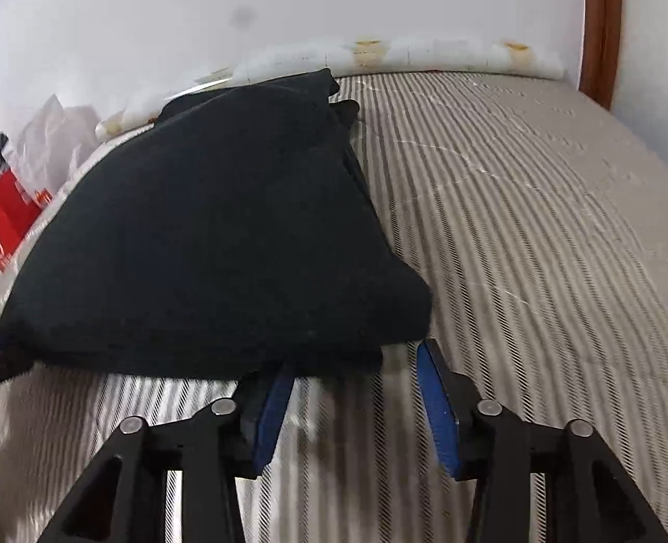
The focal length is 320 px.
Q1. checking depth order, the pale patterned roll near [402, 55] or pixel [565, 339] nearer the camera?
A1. Pixel [565, 339]

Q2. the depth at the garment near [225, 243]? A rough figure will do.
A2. 13 cm

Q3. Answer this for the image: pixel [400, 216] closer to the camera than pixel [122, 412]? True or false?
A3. False

